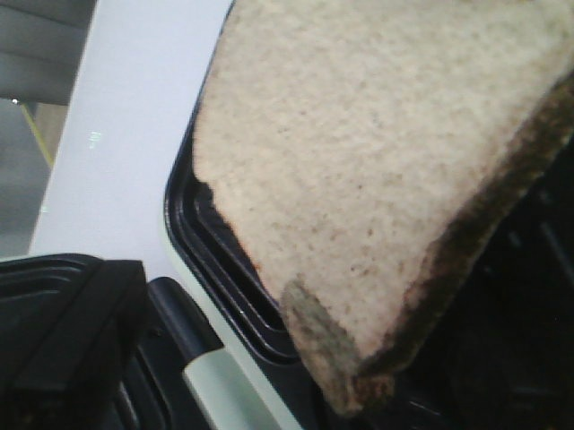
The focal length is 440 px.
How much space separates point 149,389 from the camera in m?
0.164

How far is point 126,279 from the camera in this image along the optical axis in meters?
0.094

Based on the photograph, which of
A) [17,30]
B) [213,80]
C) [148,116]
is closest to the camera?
[213,80]

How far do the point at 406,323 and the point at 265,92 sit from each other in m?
0.087

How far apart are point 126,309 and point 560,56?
10.0 cm

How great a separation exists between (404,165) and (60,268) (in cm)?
16.2

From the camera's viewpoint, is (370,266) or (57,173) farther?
(57,173)

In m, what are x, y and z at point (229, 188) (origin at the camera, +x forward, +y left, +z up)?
(0.165, 0.022, 0.002)

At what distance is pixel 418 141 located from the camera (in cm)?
10.7

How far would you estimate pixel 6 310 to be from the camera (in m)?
0.179

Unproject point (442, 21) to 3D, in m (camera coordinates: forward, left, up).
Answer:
(0.106, -0.037, 0.041)

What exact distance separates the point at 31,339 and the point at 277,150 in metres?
0.090

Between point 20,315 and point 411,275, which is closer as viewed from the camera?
point 411,275

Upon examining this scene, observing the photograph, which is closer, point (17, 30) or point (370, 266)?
point (370, 266)

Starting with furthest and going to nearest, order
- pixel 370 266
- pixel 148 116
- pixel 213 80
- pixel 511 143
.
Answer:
pixel 148 116 → pixel 213 80 → pixel 370 266 → pixel 511 143

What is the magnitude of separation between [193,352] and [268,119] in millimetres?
100

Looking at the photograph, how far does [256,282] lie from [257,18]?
100 millimetres

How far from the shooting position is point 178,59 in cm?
33.5

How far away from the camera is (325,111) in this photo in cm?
13.0

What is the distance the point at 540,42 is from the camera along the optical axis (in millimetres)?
90

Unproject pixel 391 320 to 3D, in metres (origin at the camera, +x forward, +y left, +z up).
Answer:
(0.111, -0.026, -0.031)

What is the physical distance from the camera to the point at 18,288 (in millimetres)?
189

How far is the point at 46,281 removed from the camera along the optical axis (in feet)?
0.633
